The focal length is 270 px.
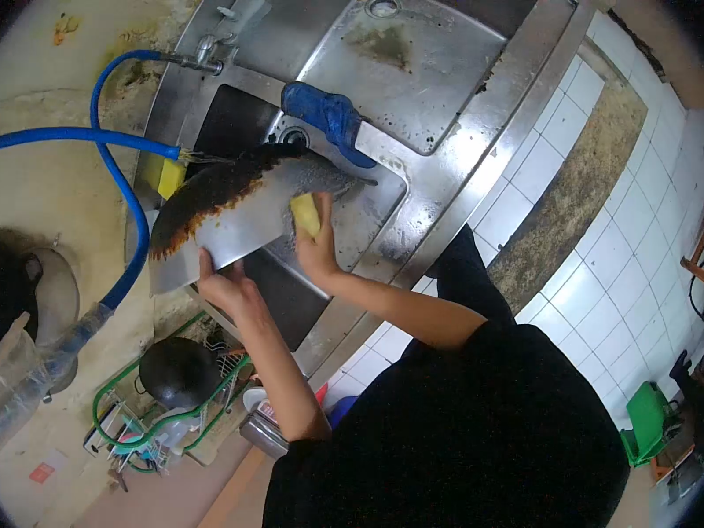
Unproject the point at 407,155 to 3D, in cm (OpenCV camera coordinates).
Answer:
(9.5, -18.4, 42.6)

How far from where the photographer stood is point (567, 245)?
103.8 centimetres

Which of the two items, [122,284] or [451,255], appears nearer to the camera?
[122,284]

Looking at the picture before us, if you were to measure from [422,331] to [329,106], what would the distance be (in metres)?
0.401

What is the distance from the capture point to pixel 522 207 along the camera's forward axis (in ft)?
3.557

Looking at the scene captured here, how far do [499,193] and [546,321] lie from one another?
0.750 meters

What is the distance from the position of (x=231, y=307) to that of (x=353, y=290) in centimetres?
16.5

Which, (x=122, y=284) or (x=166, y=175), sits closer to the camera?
(x=122, y=284)

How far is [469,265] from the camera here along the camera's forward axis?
0.572 m

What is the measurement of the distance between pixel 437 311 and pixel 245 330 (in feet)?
0.833

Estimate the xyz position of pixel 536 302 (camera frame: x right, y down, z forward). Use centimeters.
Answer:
(98.7, 19.6, 118.6)

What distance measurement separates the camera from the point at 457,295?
57.1 cm

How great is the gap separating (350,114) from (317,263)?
0.886ft

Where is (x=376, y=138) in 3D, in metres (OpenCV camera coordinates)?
(0.043, -0.215, 0.430)

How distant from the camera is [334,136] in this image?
1.468ft

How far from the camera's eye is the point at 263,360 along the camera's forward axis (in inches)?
13.06

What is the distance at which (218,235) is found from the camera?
0.368 meters

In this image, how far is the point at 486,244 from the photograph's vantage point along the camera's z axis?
1.188 metres

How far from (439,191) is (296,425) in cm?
43.6

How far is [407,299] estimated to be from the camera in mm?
355
